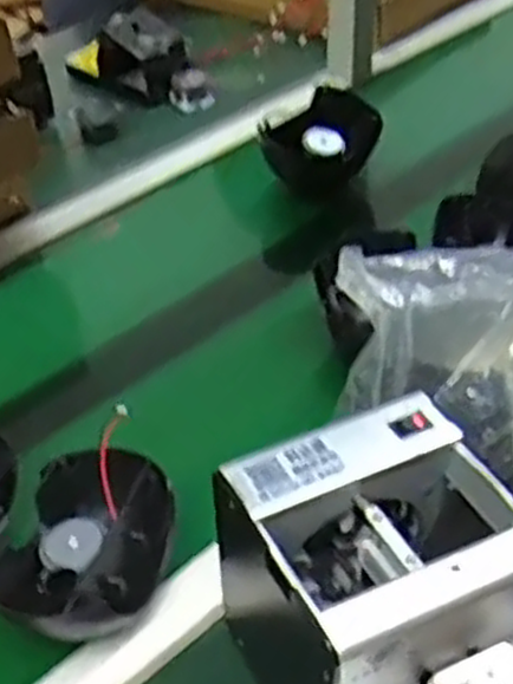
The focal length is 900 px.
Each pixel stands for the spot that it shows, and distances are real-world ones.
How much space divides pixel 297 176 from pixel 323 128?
5.7 cm

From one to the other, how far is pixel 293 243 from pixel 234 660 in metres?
0.58

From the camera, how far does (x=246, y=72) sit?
1.18 m

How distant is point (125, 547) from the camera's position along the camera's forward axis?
1.781ft

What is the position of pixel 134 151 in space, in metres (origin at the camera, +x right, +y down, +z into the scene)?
(-0.142, -0.212, 1.113)

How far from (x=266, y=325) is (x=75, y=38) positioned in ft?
3.07

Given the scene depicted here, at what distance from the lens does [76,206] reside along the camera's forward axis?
95.6cm

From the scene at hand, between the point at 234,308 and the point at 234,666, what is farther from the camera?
the point at 234,308

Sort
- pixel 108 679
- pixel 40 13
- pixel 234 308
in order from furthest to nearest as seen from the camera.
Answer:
pixel 40 13 > pixel 234 308 > pixel 108 679

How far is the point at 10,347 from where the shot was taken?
3.319 ft

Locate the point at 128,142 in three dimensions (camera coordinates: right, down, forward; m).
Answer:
(-0.149, -0.223, 1.117)

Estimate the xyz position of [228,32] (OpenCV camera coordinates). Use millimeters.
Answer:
(-38, -417, 1368)

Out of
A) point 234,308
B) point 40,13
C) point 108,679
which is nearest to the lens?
point 108,679

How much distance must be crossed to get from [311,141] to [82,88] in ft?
1.28

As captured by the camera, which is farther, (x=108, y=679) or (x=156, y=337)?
(x=156, y=337)

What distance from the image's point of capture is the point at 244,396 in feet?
2.59

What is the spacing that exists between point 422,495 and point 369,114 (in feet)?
1.92

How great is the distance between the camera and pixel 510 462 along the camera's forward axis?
537 mm

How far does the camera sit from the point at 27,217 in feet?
3.06

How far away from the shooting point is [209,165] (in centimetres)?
96.8

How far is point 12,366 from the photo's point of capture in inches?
40.13

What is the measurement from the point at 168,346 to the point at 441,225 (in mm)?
312
